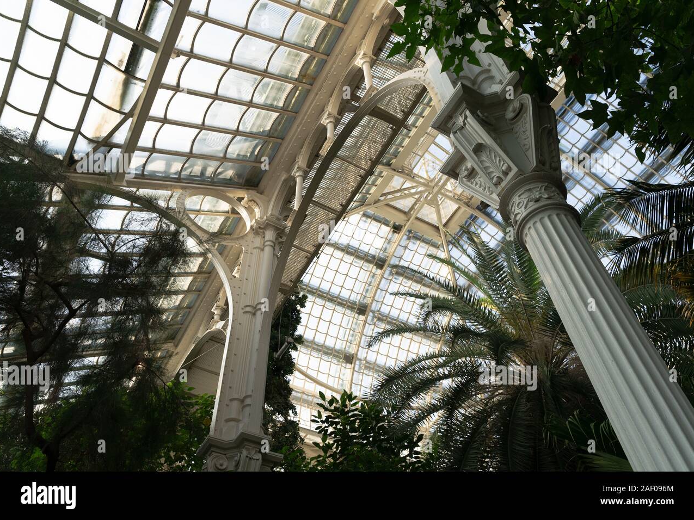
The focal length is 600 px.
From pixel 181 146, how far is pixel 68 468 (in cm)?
763

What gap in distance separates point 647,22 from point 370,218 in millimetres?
25523

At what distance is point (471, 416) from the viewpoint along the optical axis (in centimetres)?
1032

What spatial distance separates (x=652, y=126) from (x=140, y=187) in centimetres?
1159

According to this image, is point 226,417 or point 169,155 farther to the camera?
point 169,155

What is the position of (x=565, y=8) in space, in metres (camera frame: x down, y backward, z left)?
(-1.73, -4.15, -1.50)

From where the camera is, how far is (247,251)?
1319cm

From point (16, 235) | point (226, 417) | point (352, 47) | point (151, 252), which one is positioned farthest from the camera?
point (352, 47)

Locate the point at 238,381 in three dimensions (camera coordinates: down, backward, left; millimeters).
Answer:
(2234, -11095, 1989)

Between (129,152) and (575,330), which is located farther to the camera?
(129,152)

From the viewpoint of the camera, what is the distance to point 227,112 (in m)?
13.1

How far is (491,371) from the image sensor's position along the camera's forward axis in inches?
422

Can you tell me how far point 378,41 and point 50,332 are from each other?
8.47 meters

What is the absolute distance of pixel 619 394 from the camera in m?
3.61

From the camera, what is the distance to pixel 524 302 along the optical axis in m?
11.8

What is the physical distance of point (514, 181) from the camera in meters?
4.85

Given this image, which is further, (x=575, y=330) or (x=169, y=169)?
(x=169, y=169)

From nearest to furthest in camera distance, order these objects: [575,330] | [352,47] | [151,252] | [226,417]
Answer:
[575,330] < [151,252] < [226,417] < [352,47]

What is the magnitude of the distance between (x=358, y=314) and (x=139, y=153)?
1875cm

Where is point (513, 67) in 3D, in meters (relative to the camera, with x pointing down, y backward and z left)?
(-1.28, -4.03, -1.11)

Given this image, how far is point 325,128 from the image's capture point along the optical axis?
44.4ft

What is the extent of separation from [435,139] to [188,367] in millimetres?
14163

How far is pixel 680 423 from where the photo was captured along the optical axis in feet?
11.0
